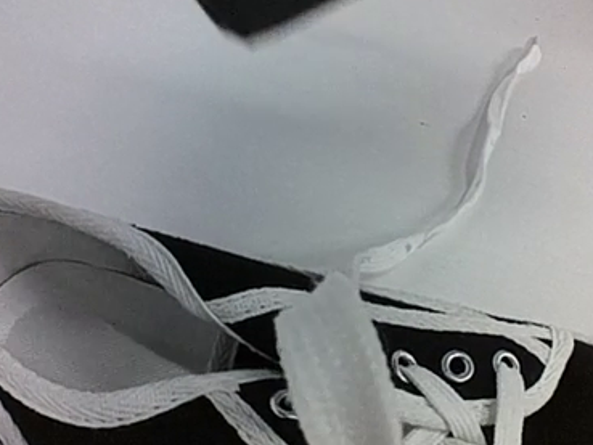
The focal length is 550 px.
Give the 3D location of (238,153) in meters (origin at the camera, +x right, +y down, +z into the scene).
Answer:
(-0.027, -0.032, 0.251)

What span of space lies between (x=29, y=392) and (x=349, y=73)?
235 millimetres

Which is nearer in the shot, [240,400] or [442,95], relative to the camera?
[240,400]

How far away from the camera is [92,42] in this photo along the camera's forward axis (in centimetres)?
31.3

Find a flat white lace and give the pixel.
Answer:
[343, 402]

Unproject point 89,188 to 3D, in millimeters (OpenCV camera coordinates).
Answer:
(-95, -14, 238)

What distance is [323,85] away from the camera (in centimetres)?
28.3

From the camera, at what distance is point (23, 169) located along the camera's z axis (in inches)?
9.68

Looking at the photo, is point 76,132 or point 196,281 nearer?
point 196,281

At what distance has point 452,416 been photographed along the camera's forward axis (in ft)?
0.400

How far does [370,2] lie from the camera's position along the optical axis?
34.0cm

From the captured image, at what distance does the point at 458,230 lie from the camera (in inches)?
8.75

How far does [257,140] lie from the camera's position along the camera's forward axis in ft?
0.842

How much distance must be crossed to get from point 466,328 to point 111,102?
0.219 m

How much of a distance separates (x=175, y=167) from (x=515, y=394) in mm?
175

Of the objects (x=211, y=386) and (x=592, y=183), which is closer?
(x=211, y=386)

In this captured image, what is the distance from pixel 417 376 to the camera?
124mm
